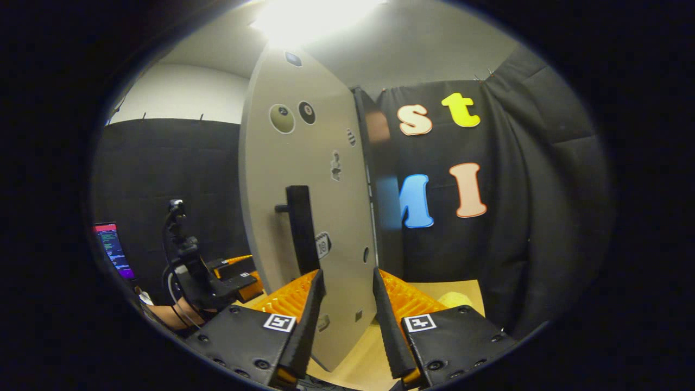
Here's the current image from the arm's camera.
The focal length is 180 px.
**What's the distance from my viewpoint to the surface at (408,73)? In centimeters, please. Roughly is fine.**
Roughly 95 cm

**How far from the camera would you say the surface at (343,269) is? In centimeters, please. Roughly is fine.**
Roughly 32 cm

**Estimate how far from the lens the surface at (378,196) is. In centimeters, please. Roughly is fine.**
Roughly 49 cm

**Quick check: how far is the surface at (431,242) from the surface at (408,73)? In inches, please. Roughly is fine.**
Roughly 54 in

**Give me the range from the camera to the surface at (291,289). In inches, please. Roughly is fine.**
Roughly 4 in

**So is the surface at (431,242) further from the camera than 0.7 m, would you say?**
Yes

